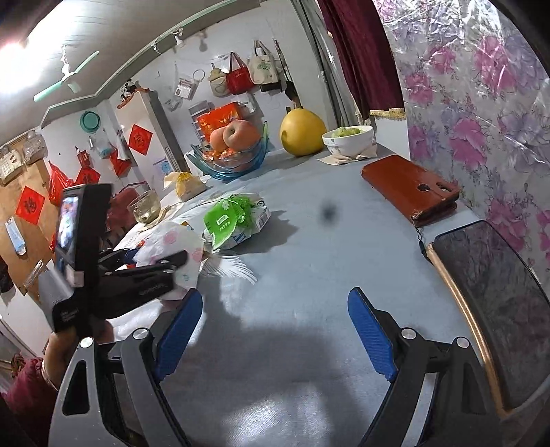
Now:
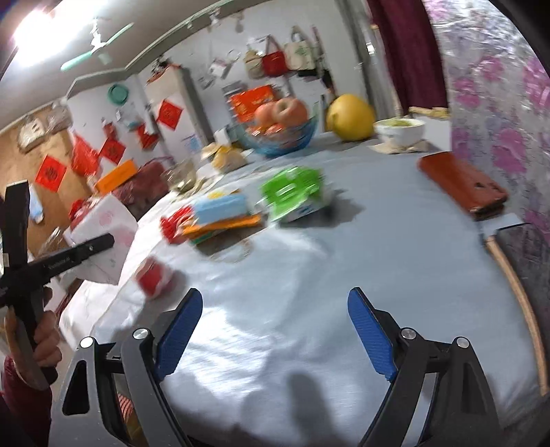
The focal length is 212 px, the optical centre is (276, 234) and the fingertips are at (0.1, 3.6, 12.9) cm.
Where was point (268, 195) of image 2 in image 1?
[210, 225]
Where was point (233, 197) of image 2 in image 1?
[183, 228]
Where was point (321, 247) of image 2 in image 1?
[252, 273]
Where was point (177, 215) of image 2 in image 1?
[139, 247]
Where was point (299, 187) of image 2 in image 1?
[232, 216]
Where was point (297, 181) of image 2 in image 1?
[230, 210]
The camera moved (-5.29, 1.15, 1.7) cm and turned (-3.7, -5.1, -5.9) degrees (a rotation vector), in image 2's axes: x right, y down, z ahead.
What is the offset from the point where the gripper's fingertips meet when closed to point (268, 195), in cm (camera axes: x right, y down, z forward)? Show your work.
In image 1: (210, 225)
Lens distortion: too large to triangulate
Depth ≈ 26.8 cm
Right of the camera = (x - centre x) · depth / focal length = (268 - 276) · 26.8 / 212 = -1.0 cm
Down from the camera = (y - centre y) · depth / focal length = (195 - 234) · 26.8 / 212 = -4.9 cm
Offset = (right, down, depth) - fingertips = (-1.0, -4.9, 26.8) - (0.1, 3.6, 12.9) = (-1.1, -8.5, 13.9) cm
Would the fingertips close on that exact spot? no
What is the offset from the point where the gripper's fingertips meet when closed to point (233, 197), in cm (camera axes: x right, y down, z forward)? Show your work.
In image 1: (183, 228)
Lens distortion: too large to triangulate
Depth ≈ 27.0 cm
Right of the camera ≈ -5.6 cm
Down from the camera ≈ -4.8 cm
Offset = (right, down, depth) - fingertips = (-5.6, -4.8, 27.0) - (0.1, 3.6, 12.9) = (-5.7, -8.4, 14.1) cm
Would the fingertips close on that exact spot? no
